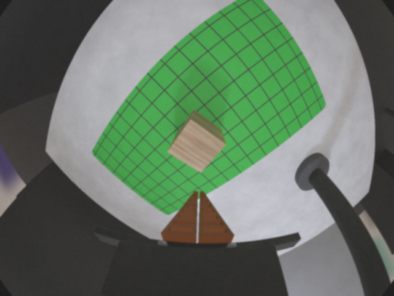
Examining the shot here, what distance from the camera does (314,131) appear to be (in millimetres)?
215

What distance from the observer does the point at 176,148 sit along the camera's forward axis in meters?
0.185

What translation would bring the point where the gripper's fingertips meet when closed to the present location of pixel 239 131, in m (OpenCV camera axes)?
(0.066, -0.062, 0.116)

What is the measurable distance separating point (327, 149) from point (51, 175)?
2.737 feet

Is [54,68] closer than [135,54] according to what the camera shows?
No

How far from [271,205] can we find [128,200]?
34.7cm

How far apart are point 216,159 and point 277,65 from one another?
0.186m

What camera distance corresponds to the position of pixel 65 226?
29.6 centimetres

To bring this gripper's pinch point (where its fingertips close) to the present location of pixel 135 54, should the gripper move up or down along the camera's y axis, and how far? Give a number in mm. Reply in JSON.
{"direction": "up", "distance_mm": 176}

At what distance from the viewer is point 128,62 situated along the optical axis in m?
0.182

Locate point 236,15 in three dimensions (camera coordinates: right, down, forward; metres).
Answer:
(0.055, -0.187, 0.144)

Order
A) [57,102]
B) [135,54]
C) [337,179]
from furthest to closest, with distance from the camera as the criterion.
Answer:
[337,179] → [57,102] → [135,54]

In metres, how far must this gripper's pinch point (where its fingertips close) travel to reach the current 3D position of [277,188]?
0.249

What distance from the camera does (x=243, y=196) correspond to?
0.291 meters

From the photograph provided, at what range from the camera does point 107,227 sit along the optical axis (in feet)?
1.407

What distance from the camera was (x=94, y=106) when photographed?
0.703 feet

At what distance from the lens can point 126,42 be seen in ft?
0.545

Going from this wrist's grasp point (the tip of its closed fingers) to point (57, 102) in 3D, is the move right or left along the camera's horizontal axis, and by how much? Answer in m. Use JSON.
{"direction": "left", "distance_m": 0.307}

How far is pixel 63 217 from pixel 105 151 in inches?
13.88

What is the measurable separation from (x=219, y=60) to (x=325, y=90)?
0.202 m

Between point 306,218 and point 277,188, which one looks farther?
point 306,218

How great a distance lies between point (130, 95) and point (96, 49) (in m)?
0.110

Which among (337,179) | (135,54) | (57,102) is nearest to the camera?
(135,54)

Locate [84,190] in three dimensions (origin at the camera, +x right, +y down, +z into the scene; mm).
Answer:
(-320, 120, 322)

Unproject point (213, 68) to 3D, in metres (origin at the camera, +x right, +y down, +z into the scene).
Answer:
(0.023, -0.111, 0.185)

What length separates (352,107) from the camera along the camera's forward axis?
18.0cm
